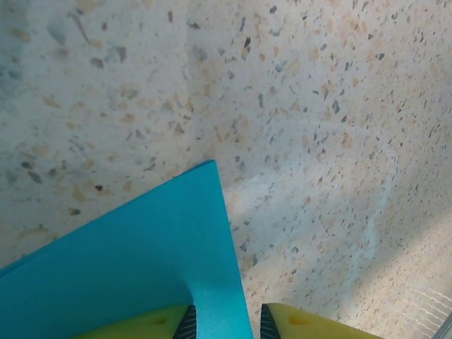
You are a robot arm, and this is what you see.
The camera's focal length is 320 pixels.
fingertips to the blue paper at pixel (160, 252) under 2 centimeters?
No
